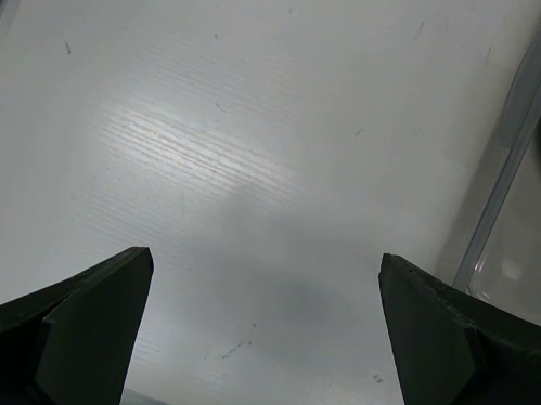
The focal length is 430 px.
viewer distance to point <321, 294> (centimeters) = 35.5
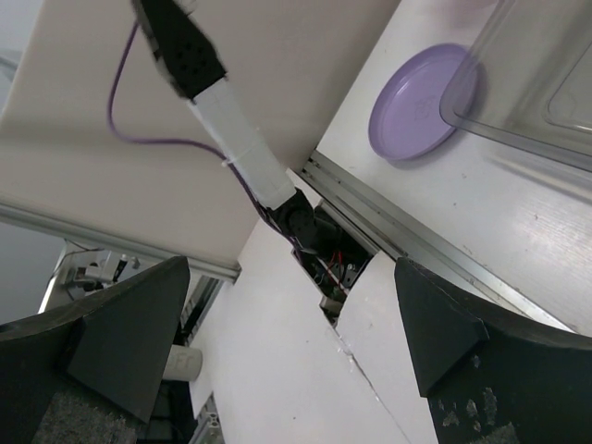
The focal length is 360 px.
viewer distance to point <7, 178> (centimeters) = 65.0
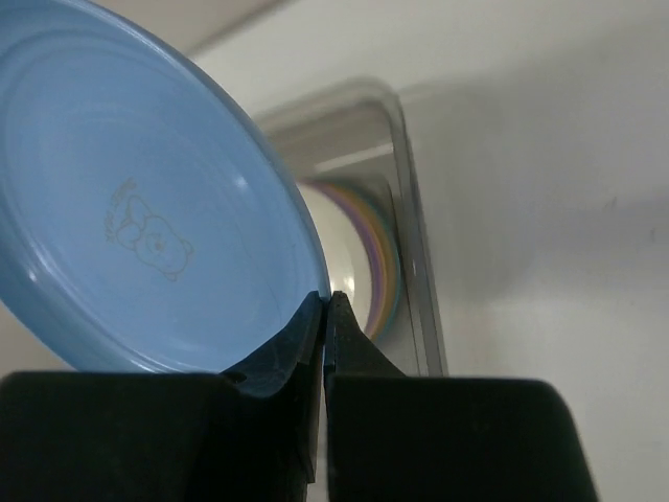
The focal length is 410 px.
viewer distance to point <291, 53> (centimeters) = 47.5
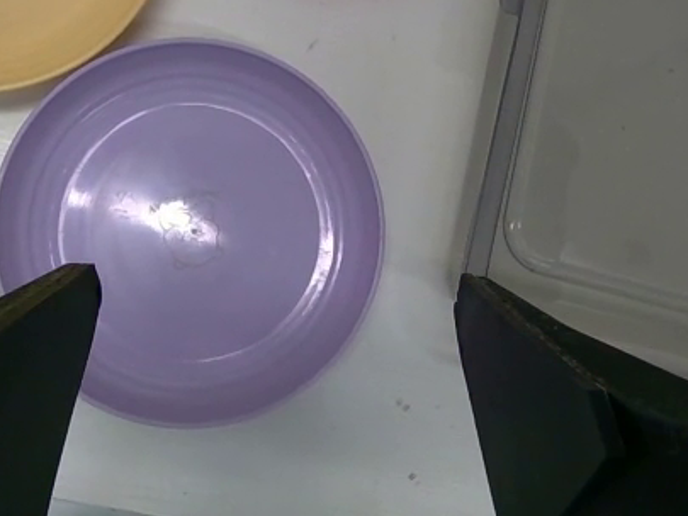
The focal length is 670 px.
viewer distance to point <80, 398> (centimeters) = 32.2
